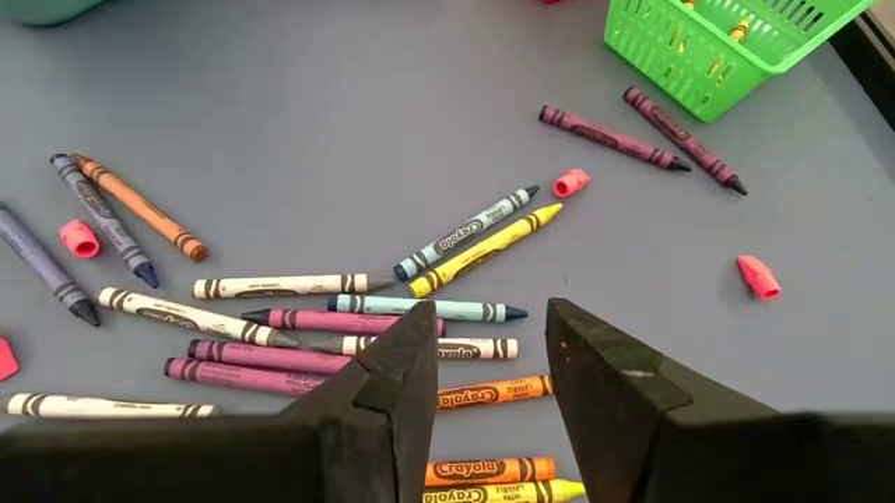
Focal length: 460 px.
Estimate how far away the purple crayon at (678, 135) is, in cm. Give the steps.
Physical span ≈ 9.0 cm
Opposite edges: (628, 91), (746, 194)
Span in pixels = √((746 - 628)² + (194 - 91)²) = 157 px
Depth = focal length · physical span / span in pixels = 460 · 9.0 / 157 = 26.4 cm
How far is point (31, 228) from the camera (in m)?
0.214
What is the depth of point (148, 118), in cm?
24.7
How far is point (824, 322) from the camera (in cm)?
22.8
